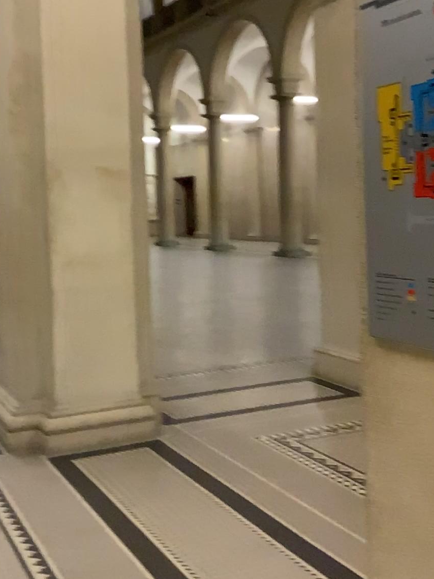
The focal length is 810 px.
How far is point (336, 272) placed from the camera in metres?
1.79

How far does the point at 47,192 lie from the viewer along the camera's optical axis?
4800mm

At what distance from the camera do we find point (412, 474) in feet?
5.45

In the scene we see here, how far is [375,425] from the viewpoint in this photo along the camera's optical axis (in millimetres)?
1703

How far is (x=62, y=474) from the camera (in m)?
4.49

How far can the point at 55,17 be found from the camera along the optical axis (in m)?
4.77

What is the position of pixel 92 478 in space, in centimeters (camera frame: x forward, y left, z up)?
(443, 67, -100)

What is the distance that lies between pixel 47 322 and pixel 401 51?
3.65 meters

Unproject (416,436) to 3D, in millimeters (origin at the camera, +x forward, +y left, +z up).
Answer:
(1633, -389, -284)

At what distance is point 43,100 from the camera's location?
187 inches

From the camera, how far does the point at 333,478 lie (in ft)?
14.3

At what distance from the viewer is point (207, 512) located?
155 inches

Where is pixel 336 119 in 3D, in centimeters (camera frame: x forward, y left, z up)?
(174, -26, 37)
